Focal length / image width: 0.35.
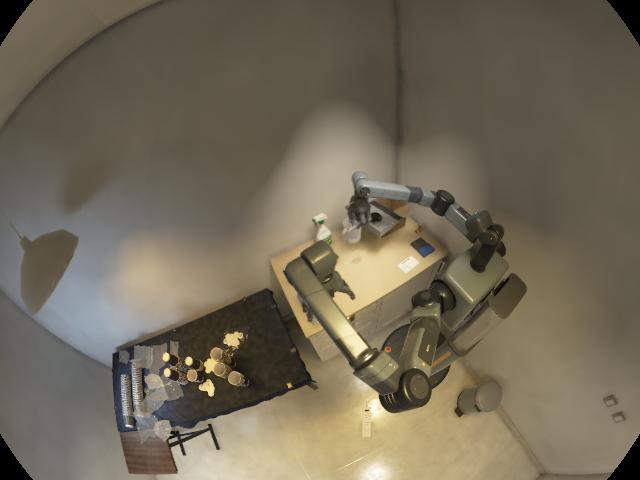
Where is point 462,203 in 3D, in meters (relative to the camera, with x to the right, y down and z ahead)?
(0.803, -0.206, 1.085)

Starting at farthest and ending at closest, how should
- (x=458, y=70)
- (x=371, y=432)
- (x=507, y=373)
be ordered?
(x=371, y=432), (x=507, y=373), (x=458, y=70)

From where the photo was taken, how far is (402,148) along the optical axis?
1.35 meters

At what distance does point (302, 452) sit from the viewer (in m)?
1.23

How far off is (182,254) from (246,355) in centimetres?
73.3

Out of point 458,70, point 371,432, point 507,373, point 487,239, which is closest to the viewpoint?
point 487,239

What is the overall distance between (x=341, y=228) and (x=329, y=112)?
2.708ft

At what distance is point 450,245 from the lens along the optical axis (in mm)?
1310

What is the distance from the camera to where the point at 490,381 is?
1094 millimetres

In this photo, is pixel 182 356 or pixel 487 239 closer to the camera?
pixel 487 239

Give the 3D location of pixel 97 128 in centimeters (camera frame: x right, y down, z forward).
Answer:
(-95.4, -47.8, 53.8)

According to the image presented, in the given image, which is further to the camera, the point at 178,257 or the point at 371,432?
the point at 371,432

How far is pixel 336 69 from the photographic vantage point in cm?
89.6

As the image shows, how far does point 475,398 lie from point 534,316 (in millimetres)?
769

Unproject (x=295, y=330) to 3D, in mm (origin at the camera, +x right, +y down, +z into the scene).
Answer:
(-235, 868, 2038)

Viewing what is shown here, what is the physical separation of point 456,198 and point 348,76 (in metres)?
0.89

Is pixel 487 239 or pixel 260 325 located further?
pixel 260 325

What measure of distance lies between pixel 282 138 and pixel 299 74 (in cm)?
33.4

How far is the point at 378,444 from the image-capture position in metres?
1.21

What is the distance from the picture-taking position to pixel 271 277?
163.5 centimetres

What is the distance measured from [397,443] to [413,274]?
4.585ft

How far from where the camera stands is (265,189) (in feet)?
3.85

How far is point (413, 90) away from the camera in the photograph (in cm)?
100.8
